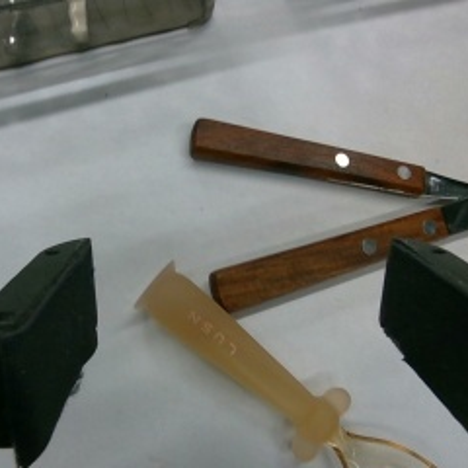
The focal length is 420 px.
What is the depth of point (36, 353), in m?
0.068
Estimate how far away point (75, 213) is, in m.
0.161
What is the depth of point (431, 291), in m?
0.082
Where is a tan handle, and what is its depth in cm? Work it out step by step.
Position in the image: (229, 143)
Edge pixels: (191, 137), (426, 176)
Size in the image = sqrt((426 - 191)^2 + (176 - 137)^2) = 238 px
Physical size: about 9.8 cm
Depth = focal length * physical size / size in the image = 420 * 9.8 / 238 = 17.3 cm
